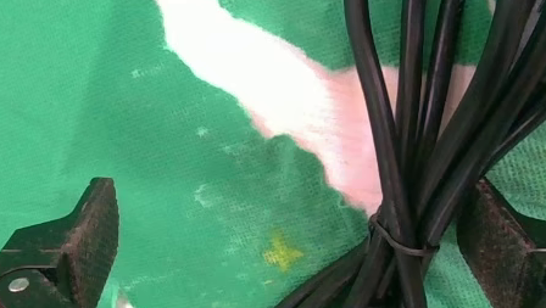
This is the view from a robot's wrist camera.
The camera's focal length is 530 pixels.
Query: The surface at column 90, row 82 or the surface at column 511, row 167, which one's closer?
Result: the surface at column 511, row 167
Query: Compute the depth of the surface at column 355, row 303 in camera coordinates.
Result: 158 millimetres
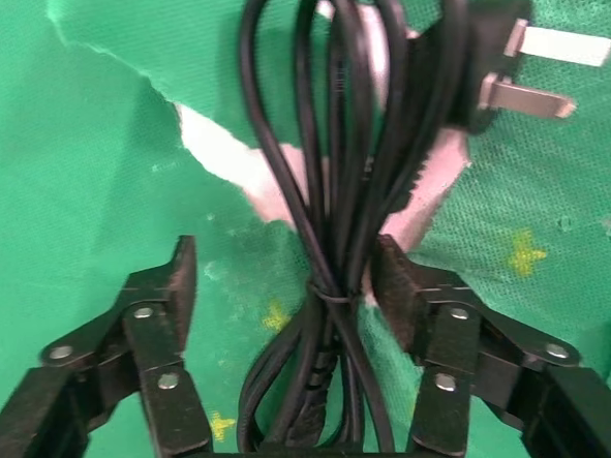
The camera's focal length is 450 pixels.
Query: The surface at column 459, row 104 or the surface at column 326, row 194, which one's closer?
Result: the surface at column 459, row 104
Query: Compute the depth of the surface at column 343, row 107 in camera coordinates.
Result: 145 millimetres
